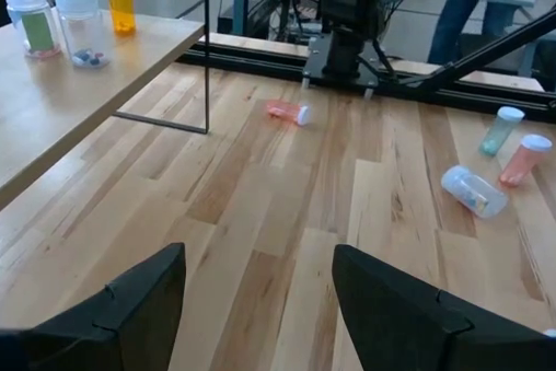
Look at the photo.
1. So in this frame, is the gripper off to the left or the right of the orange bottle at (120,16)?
right
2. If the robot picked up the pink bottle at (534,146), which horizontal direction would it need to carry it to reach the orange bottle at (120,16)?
left
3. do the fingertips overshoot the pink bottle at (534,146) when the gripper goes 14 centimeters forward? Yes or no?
no
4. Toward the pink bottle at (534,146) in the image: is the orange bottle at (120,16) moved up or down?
down
